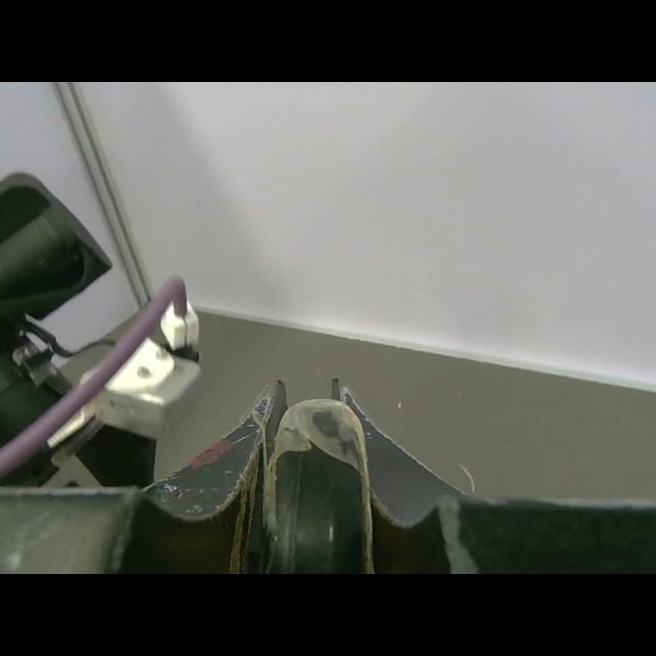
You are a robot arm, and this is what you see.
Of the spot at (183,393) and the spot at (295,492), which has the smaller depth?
the spot at (295,492)

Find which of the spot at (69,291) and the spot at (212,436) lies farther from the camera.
the spot at (212,436)

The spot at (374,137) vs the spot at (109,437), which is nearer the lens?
the spot at (109,437)

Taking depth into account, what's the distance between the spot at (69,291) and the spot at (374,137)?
approximately 19 inches

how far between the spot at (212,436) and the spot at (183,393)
approximately 16 inches

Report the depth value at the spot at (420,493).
approximately 3 inches

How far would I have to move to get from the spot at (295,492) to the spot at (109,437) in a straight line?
approximately 12 inches

